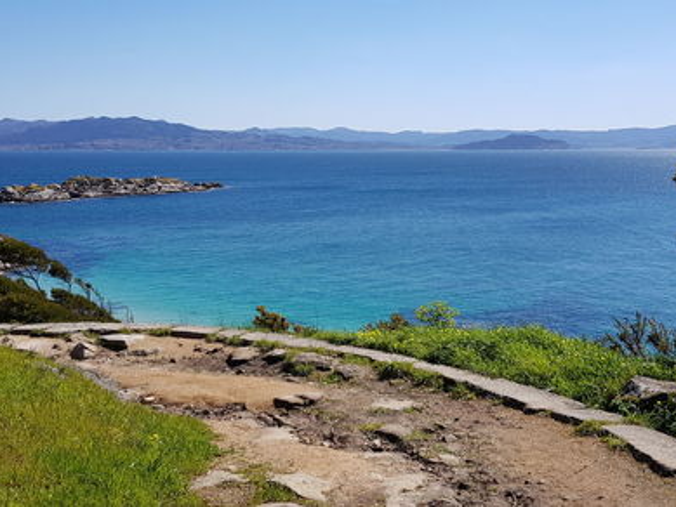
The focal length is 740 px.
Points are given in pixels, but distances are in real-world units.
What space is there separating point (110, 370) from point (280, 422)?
3.73 metres

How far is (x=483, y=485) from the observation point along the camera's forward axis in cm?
627

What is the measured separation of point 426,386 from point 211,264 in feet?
122

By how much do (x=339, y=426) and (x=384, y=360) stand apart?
8.43 feet

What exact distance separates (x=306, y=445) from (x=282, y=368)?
3352 millimetres

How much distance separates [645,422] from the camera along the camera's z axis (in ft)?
25.0

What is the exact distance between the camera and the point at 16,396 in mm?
7889

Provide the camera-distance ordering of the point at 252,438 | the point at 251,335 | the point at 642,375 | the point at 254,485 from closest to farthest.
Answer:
the point at 254,485 → the point at 252,438 → the point at 642,375 → the point at 251,335

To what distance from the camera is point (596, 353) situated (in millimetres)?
10395

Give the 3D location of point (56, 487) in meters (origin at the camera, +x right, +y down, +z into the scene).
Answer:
(-2.11, 1.76, 5.51)

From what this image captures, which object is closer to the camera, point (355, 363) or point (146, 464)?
point (146, 464)

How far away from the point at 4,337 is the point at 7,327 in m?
0.73

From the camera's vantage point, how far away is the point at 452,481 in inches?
250

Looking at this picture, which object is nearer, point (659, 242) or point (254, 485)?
point (254, 485)

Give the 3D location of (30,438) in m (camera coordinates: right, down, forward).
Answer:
(-2.75, 1.65, 6.56)

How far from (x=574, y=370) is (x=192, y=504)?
5840 millimetres

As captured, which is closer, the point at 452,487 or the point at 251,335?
the point at 452,487

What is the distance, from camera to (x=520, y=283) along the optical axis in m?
39.5

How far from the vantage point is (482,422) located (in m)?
8.01

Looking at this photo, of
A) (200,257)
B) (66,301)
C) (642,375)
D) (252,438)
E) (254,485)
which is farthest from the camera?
(200,257)

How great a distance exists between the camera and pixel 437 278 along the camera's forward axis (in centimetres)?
4118

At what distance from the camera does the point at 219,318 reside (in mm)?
29941

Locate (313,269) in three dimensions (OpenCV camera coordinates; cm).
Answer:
(-145, 98, 4392)
